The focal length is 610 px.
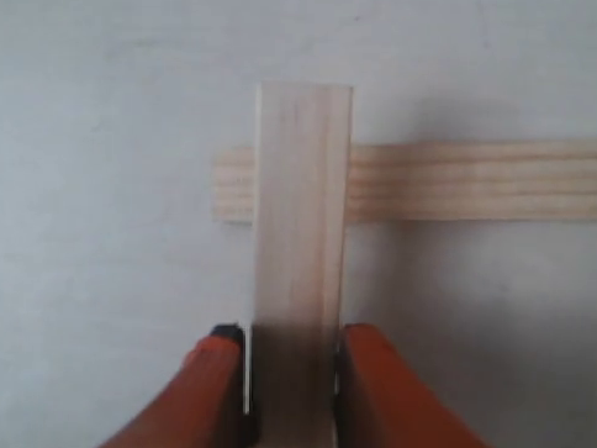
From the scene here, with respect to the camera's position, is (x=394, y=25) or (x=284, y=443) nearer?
(x=284, y=443)

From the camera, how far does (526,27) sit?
0.463ft

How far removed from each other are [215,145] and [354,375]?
73 mm

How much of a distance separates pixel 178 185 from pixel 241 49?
3.7cm

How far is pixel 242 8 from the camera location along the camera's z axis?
0.489 ft

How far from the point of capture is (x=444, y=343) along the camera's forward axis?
14.4 centimetres

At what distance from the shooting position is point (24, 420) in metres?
0.158

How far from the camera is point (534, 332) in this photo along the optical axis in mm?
142

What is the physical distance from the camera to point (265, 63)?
14.8 cm

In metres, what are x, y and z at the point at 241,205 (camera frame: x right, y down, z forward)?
(-0.013, -0.004, 0.137)

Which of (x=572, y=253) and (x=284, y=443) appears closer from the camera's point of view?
(x=284, y=443)

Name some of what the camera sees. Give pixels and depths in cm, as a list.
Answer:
- wooden stick (302, 209): 10.7 cm

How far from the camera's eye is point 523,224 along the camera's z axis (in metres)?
0.141

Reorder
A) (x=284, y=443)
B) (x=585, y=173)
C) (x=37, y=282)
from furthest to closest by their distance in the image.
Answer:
(x=37, y=282)
(x=585, y=173)
(x=284, y=443)

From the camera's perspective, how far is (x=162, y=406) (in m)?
0.085

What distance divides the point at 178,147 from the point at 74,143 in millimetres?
27

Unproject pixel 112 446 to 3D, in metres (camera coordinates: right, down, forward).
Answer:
(-0.023, 0.027, 0.075)

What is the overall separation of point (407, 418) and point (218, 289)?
76 mm
